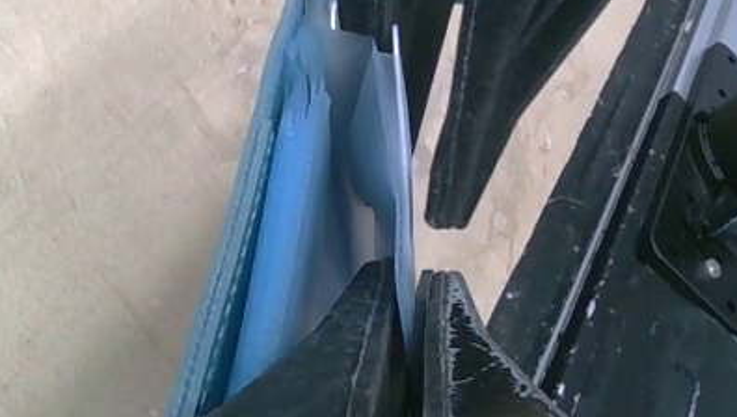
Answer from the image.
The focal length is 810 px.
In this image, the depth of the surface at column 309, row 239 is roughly 12.1cm.
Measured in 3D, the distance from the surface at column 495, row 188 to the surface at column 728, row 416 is 14.4cm.
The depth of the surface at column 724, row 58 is 47.5cm.
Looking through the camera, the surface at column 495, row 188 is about 33.9cm away.
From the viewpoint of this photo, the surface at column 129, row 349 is 23.5cm away.
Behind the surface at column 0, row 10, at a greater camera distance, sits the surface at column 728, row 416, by 8.6cm.
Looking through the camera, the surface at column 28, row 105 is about 24.9cm away.
